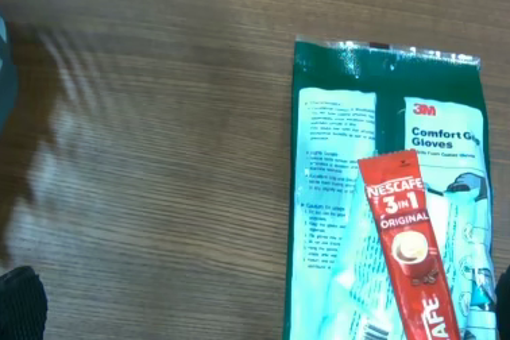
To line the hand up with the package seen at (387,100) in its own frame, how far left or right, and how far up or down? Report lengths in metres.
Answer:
0.076 metres to the right, then 0.035 metres down
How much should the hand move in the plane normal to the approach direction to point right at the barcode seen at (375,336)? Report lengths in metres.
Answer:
0.052 metres to the right, then 0.117 metres down
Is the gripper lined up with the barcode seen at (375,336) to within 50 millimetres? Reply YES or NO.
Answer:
NO
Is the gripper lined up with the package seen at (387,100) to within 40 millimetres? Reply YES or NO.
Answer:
NO
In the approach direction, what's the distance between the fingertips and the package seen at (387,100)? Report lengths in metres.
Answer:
0.202 metres
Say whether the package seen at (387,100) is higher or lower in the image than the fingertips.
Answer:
higher
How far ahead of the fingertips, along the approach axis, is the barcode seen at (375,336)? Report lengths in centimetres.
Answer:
8.3 centimetres
